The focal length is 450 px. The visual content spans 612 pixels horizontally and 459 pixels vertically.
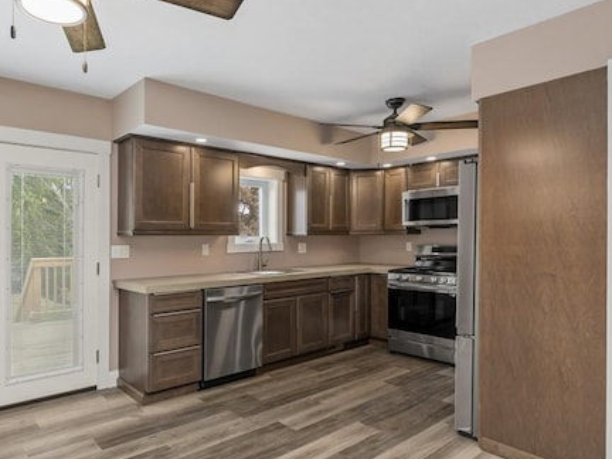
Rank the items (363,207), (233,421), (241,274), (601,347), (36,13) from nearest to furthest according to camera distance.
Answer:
(36,13)
(601,347)
(233,421)
(241,274)
(363,207)

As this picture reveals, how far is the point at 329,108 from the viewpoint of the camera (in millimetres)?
4334

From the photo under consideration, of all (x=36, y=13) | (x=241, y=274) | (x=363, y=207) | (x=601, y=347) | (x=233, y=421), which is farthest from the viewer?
(x=363, y=207)

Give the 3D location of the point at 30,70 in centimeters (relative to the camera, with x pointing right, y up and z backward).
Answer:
(-201, 116, -311)

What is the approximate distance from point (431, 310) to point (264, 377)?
5.98ft

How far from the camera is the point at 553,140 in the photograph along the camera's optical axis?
8.45 ft

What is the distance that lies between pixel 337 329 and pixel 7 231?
3.30 metres

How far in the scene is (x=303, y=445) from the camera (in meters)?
2.77

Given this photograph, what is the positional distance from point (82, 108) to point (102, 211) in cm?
88

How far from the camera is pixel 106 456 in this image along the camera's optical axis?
2509 mm

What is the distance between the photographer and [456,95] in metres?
4.04

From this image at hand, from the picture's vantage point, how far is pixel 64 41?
2.69m

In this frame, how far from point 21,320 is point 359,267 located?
3.58 m

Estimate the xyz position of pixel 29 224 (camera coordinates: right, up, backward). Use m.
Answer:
(-2.18, 0.04, -3.30)

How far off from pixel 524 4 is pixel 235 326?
3.02 meters

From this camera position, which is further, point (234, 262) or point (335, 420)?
point (234, 262)

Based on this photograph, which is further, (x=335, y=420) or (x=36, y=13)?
(x=335, y=420)

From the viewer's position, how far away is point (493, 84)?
284 cm

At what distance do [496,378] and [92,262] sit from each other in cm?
313

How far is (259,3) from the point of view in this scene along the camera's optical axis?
7.82 feet

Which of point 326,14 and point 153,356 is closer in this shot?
point 326,14

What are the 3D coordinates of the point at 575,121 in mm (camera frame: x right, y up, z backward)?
(1388, 557, -2512)

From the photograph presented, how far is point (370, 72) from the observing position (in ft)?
11.3
